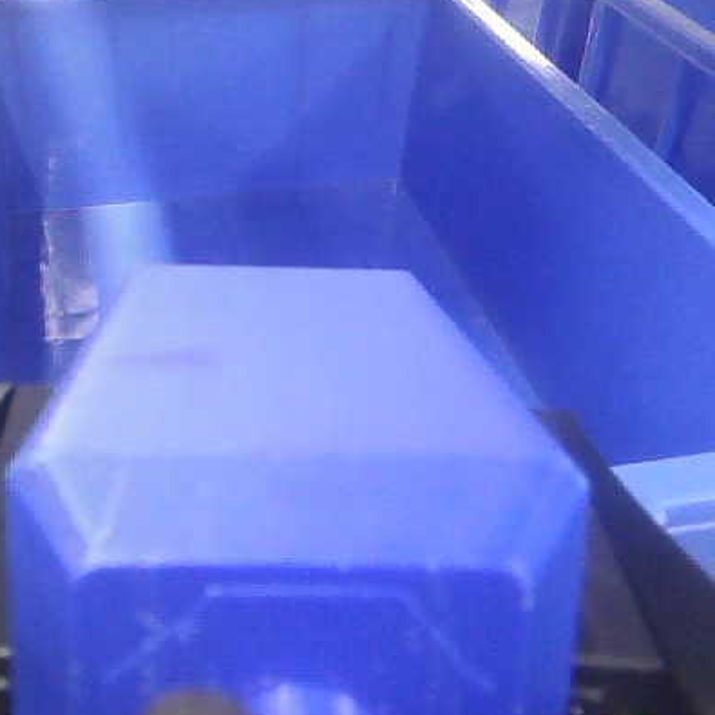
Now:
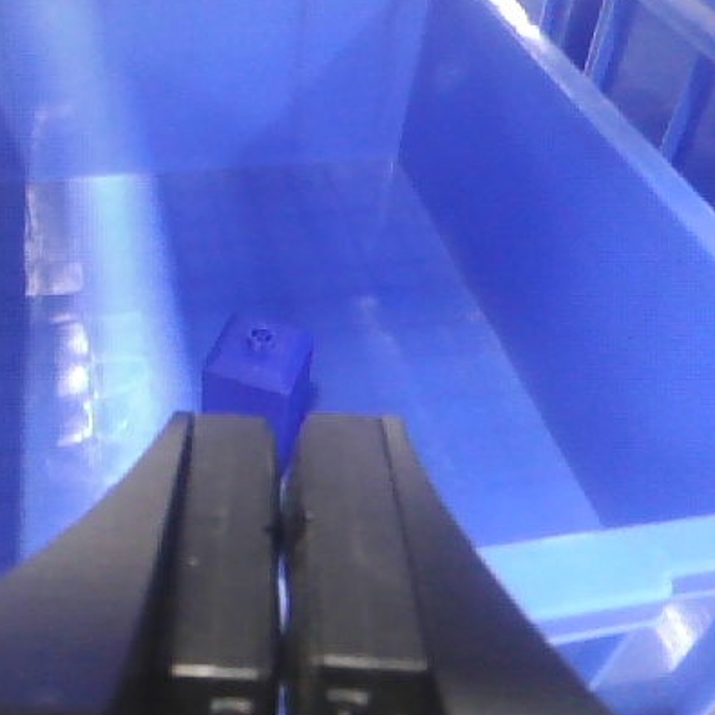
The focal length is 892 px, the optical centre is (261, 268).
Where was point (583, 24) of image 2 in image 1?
[574, 45]
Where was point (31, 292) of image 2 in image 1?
[48, 310]
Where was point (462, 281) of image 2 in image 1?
[467, 291]
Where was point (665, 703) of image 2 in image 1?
hidden
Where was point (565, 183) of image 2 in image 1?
[560, 182]
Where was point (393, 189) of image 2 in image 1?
[397, 208]
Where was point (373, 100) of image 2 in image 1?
[375, 124]
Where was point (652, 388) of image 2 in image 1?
[653, 369]
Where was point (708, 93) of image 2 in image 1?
[696, 98]
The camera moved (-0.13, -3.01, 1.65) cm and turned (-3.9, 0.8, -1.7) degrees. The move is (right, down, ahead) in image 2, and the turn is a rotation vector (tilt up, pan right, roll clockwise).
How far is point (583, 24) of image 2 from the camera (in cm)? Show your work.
In image 1: (574, 45)
Lens distortion: small
With the camera's turn undone = (574, 45) rotated by (3.9, -0.8, 1.7) degrees = (573, -10)
Disparity in y = -10 − 24 = -34 px
Pixels from centre = -10 − 268 = -278 px
Depth = (focal length × move down − pixels from centre × move ahead) ÷ disparity = (892 × (-3.01) − (-278) × 1.65) ÷ (-34) = (-2684.92 − (-458.7)) ÷ (-34) = -2226.22 ÷ (-34) = 65.5 cm
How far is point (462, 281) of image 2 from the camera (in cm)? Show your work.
In image 1: (467, 291)
Lens distortion: small
With the camera's turn undone = (467, 291) rotated by (3.9, -0.8, 1.7) degrees = (454, 236)
Disparity in y = 236 − 281 = -45 px
Pixels from centre = 236 − 268 = -32 px
Depth = (focal length × move down − pixels from centre × move ahead) ÷ disparity = (892 × (-3.01) − (-32) × 1.65) ÷ (-45) = (-2684.92 − (-52.8)) ÷ (-45) = -2632.12 ÷ (-45) = 58.5 cm
